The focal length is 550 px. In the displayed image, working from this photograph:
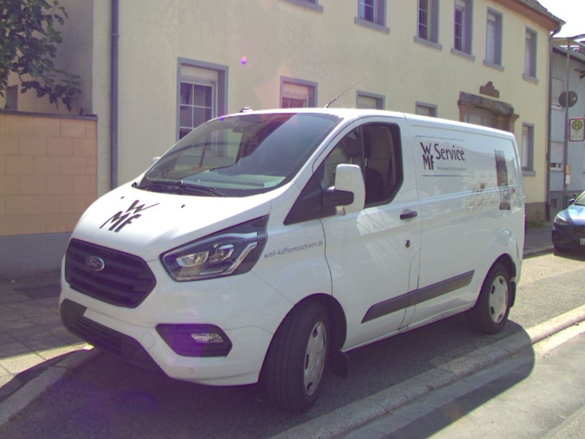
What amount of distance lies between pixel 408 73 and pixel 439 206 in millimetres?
9542

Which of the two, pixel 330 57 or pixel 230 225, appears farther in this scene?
pixel 330 57

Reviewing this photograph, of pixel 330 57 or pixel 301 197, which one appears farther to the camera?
pixel 330 57

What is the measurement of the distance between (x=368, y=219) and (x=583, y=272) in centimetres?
712

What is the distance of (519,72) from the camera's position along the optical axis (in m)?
18.3

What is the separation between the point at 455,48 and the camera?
15.1 metres

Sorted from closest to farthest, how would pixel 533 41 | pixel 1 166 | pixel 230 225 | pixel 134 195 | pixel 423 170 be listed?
pixel 230 225, pixel 134 195, pixel 423 170, pixel 1 166, pixel 533 41

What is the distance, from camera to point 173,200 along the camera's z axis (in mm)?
3564

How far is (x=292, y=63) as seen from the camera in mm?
10418

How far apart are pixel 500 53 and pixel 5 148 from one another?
15087 millimetres

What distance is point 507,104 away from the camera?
58.1ft

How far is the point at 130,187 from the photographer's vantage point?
4129 millimetres

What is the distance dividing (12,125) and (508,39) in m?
15.3

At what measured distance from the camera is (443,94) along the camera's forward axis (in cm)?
1482

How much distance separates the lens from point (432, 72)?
47.1ft

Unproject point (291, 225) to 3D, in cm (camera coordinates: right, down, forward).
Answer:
(-2, 3, 343)

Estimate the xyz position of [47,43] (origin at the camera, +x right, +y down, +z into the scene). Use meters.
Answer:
(-3.39, -2.35, 7.14)

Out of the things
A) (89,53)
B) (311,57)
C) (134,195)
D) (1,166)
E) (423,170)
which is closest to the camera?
(134,195)

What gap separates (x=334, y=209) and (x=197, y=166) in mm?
1426

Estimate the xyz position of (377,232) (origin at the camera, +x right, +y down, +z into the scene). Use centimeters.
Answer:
(57, 7, 402)

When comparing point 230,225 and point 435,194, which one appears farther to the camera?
point 435,194

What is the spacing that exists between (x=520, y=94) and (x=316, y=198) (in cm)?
1674

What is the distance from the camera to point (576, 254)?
12202mm
